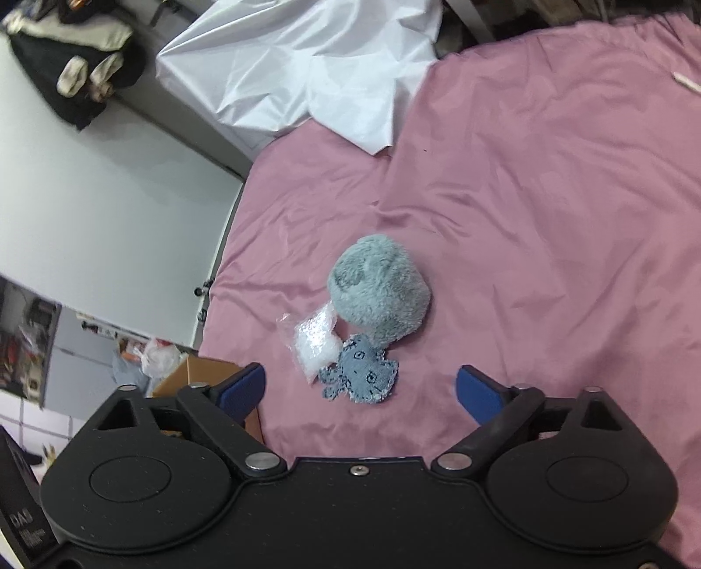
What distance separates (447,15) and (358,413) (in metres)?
0.68

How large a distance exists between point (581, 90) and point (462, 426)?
1.151 feet

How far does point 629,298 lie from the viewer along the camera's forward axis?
0.17 m

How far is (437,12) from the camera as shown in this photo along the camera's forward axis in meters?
0.40

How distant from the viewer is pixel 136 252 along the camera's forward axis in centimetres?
119.0

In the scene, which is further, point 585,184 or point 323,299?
point 323,299

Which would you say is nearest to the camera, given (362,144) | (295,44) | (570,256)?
(570,256)

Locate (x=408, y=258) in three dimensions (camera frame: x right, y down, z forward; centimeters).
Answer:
(3.9, -2.4, 25.7)

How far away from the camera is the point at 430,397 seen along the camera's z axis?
25.0 centimetres

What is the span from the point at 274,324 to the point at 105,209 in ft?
4.07

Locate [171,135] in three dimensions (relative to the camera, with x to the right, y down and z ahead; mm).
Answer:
(-924, -753, 1295)

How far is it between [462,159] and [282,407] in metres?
0.34

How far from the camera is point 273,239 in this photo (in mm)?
484

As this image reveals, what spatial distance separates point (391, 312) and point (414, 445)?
0.11m

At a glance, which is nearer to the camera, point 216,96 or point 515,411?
point 515,411

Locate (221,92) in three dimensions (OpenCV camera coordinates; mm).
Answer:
(-298, -427, 572)

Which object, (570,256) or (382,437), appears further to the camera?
(382,437)

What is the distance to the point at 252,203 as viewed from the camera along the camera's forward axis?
57.9 centimetres

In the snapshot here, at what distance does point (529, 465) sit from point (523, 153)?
292mm

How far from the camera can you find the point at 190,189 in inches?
55.14

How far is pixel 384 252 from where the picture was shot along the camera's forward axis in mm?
251

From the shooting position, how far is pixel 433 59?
0.41 m

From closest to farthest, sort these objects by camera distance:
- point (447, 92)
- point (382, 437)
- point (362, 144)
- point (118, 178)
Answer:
point (382, 437), point (447, 92), point (362, 144), point (118, 178)
